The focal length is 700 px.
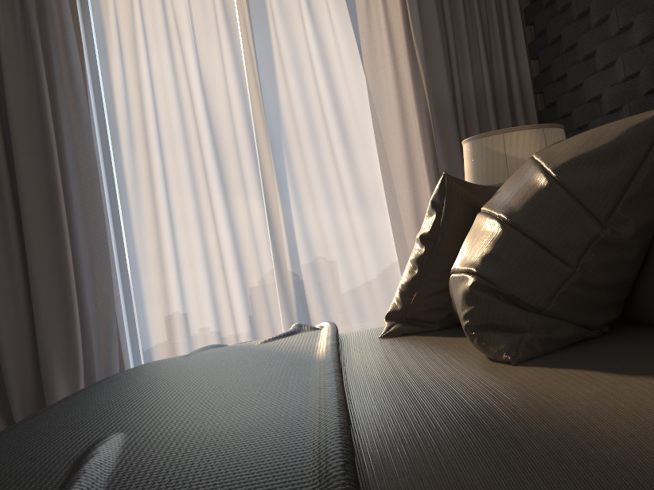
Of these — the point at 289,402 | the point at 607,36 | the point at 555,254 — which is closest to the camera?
the point at 289,402

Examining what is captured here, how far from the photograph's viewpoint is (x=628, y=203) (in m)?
1.14

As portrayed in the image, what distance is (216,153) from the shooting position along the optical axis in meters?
3.83

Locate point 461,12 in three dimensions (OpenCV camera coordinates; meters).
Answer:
(0.78, -1.35, 4.02)

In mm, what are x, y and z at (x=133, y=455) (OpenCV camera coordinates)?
(-237, 260, 901)

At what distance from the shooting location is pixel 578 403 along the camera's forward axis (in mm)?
832

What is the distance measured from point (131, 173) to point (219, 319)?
0.87 m

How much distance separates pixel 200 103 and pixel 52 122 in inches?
28.3

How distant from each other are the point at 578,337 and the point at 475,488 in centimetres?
59

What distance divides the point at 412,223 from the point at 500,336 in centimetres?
280

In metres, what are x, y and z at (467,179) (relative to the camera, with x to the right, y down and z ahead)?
(0.58, -0.27, 2.86)

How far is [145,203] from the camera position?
3717 millimetres

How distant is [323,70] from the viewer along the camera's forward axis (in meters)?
3.96

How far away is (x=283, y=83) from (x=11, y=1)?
135 centimetres

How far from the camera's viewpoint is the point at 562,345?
46.2 inches

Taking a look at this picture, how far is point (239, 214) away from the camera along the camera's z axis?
377 cm

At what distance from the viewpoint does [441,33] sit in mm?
4067

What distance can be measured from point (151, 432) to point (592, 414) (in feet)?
1.95

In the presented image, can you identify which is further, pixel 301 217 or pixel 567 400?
pixel 301 217

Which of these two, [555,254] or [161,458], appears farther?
[555,254]

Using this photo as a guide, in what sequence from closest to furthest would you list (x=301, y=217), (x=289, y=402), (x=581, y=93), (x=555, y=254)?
(x=289, y=402), (x=555, y=254), (x=581, y=93), (x=301, y=217)

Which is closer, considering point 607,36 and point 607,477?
point 607,477

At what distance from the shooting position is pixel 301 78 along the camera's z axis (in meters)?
3.90
